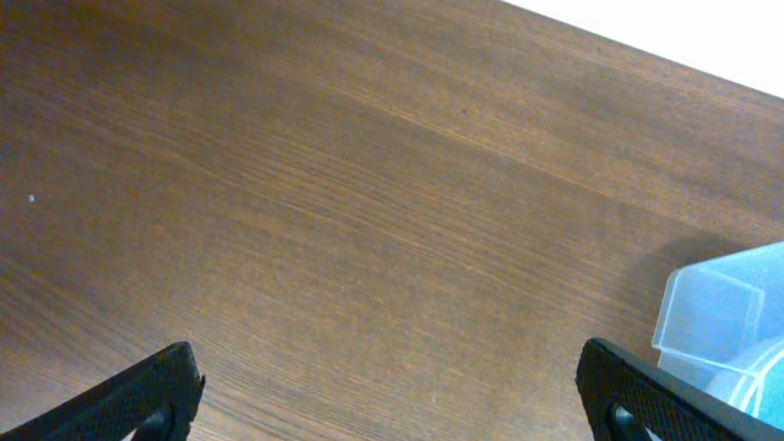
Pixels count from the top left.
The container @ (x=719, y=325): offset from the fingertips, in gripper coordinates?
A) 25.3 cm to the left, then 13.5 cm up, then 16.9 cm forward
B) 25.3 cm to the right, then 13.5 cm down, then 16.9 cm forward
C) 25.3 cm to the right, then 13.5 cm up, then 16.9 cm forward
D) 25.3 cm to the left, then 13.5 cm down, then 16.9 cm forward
B
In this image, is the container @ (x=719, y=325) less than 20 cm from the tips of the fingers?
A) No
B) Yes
A
